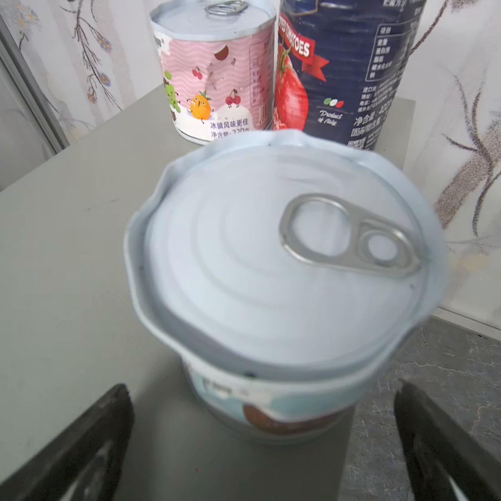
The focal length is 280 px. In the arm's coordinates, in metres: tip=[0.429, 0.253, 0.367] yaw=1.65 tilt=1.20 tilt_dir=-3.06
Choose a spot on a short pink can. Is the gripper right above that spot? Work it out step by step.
Short pink can: pixel (214, 40)
Going straight down, the gripper lands at: (259, 408)
Error right in the image ≈ -0.023 m
Error up in the image ≈ 0.146 m
Image right, in the arm's axes = (cos(yaw), sin(yaw)) = (cos(1.65), sin(1.65)) = (-0.079, 0.997)
Image up, in the arm's axes = (-sin(yaw), cos(yaw)) = (-0.997, -0.079)
Move = error right * image right + error up * image up = -0.023 * (-0.079, 0.997) + 0.146 * (-0.997, -0.079) = (-0.144, -0.034) m
Goal = tip + move = (0.429, 0.253) + (-0.144, -0.034) = (0.285, 0.219) m
Distance to move = sqrt((-0.144)^2 + (-0.034)^2) = 0.148 m
Lined up (within 0.02 m)? 0.148 >= 0.02, so no
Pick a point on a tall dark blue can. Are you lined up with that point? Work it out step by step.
Tall dark blue can: pixel (345, 40)
Going straight down, the gripper lands at: (259, 408)
Error right in the image ≈ 0.039 m
Error up in the image ≈ 0.123 m
Image right, in the arm's axes = (cos(yaw), sin(yaw)) = (cos(1.65), sin(1.65)) = (-0.079, 0.997)
Image up, in the arm's axes = (-sin(yaw), cos(yaw)) = (-0.997, -0.079)
Move = error right * image right + error up * image up = 0.039 * (-0.079, 0.997) + 0.123 * (-0.997, -0.079) = (-0.126, 0.029) m
Goal = tip + move = (0.429, 0.253) + (-0.126, 0.029) = (0.303, 0.282) m
Distance to move = sqrt((-0.126)^2 + 0.029^2) = 0.129 m
Lined up (within 0.02 m)? 0.129 >= 0.02, so no
